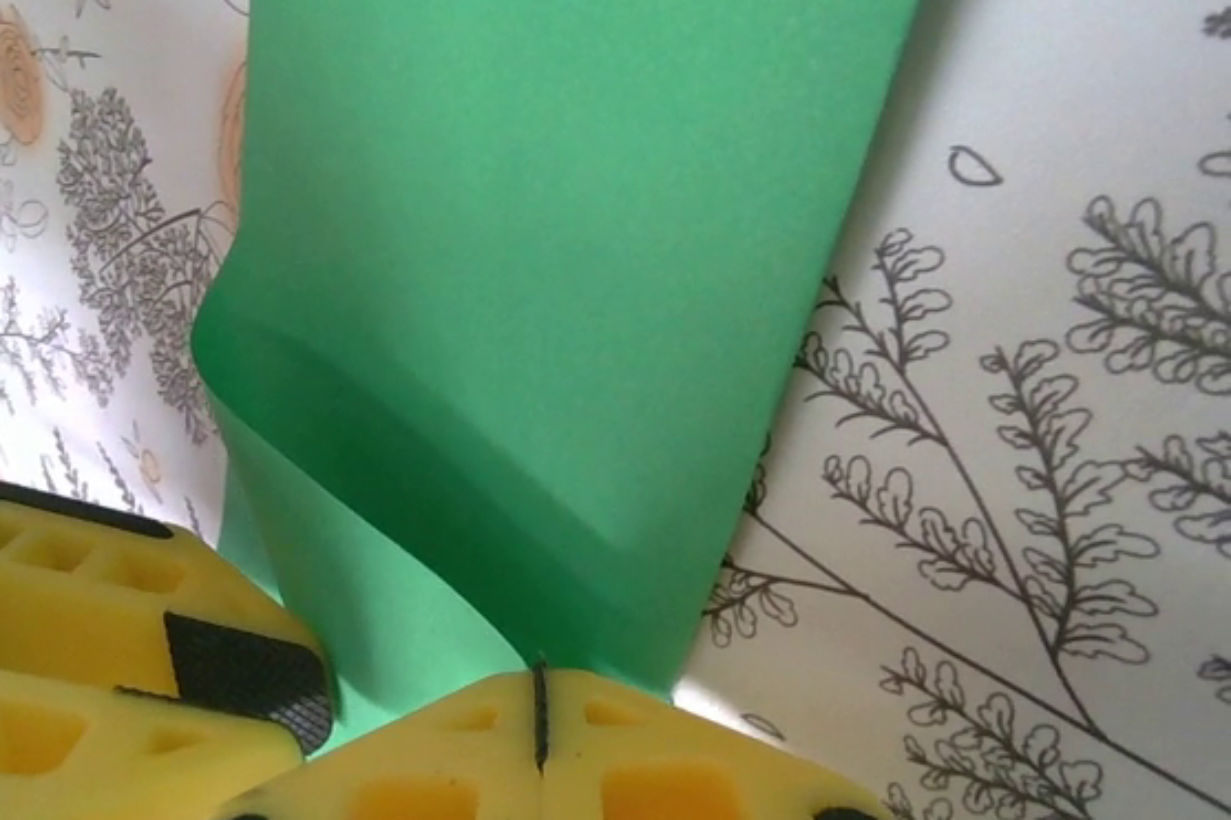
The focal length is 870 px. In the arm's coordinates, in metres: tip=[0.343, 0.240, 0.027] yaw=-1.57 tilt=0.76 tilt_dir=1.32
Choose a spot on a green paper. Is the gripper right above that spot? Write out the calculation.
Green paper: at (564, 96)
Going straight down, the gripper lands at: (614, 661)
Offset right in the picture ~ -0.006 m
Offset up in the picture ~ 0.064 m
Picture right, in the arm's axes = (cos(yaw), sin(yaw)) = (cos(-1.57), sin(-1.57)) = (0.001, -1.000)
Picture up, in the arm's axes = (-sin(yaw), cos(yaw)) = (1.000, 0.001)
Move = offset right * picture right + offset up * picture up = -0.006 * (0.001, -1.000) + 0.064 * (1.000, 0.001) = (0.064, 0.006) m
New position = tip + move = (0.343, 0.240) + (0.064, 0.006) = (0.407, 0.246) m
Length of the move = sqrt(0.064**2 + 0.006**2) = 0.064 m
Lined up (within 0.02 m)? 0.064 >= 0.02, so no
